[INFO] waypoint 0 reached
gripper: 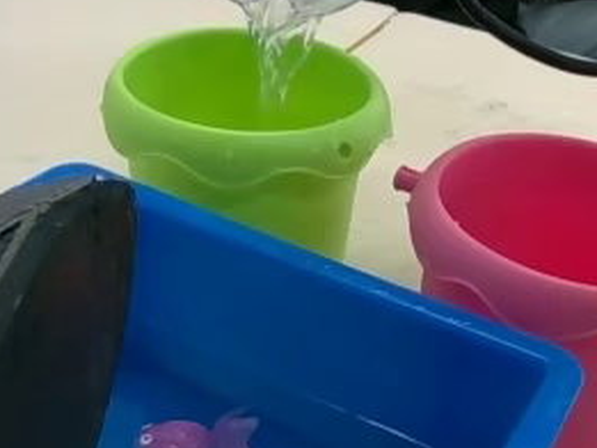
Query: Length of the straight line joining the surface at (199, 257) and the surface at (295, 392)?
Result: 0.055 meters
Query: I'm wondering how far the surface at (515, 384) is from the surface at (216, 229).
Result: 0.107 meters
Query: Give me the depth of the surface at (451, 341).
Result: 0.260 meters
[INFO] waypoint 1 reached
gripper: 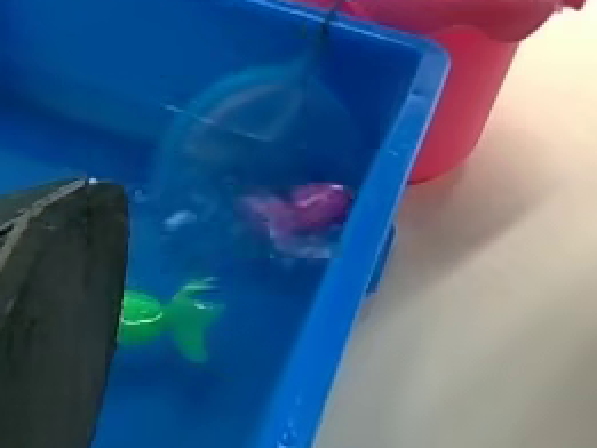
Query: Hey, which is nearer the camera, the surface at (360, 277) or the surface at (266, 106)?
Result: The surface at (360, 277)
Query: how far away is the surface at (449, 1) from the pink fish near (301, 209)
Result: 0.084 meters
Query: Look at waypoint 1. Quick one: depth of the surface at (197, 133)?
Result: 0.317 meters
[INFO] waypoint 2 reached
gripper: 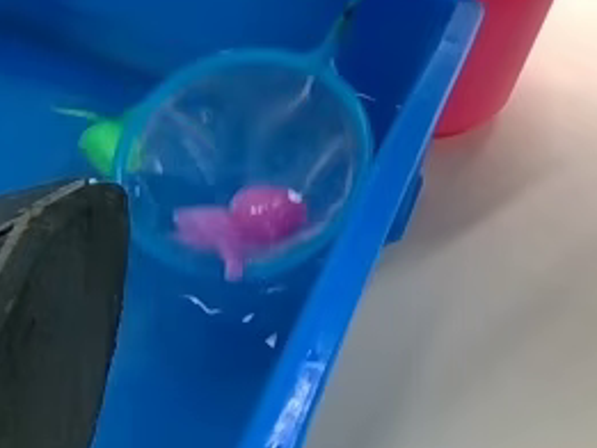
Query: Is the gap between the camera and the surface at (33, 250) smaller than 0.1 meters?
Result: Yes
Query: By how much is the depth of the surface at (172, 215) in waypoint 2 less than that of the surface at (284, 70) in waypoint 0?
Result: 0.136 meters
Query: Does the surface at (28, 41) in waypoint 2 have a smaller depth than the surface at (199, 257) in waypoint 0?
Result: No
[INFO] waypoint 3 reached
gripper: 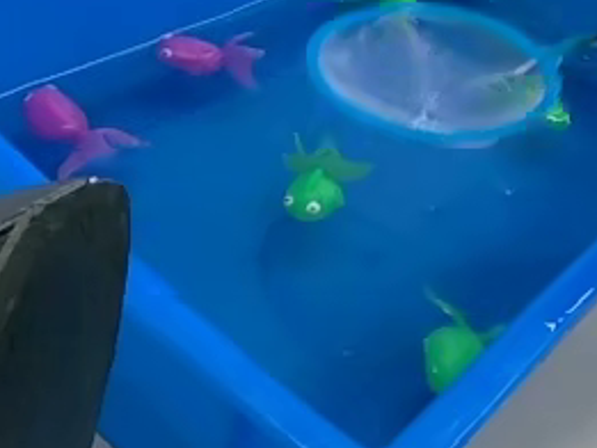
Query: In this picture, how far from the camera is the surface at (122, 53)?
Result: 0.312 meters
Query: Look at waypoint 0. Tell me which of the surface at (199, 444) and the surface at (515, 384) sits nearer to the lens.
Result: The surface at (515, 384)
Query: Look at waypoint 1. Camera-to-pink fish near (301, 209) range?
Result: 0.304 meters
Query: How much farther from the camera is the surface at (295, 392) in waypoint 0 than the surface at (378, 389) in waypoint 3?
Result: 0.049 meters
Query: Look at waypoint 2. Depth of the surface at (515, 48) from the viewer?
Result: 0.339 meters
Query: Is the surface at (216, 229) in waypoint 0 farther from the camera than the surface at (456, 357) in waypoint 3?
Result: Yes
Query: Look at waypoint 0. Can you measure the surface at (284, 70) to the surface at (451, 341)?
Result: 0.177 meters
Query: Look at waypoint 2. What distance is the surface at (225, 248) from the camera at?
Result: 0.253 meters
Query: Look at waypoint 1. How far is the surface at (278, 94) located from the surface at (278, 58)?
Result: 0.012 meters
